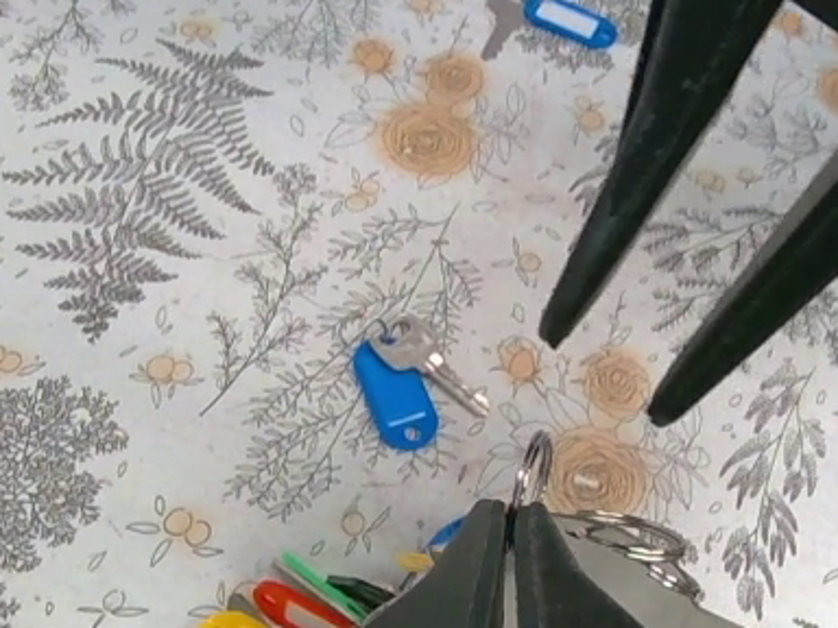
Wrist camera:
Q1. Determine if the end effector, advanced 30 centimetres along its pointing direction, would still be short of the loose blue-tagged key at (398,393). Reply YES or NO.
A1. NO

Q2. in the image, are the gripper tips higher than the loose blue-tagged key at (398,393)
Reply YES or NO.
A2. NO

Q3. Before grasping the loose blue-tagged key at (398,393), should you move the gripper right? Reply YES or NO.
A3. NO

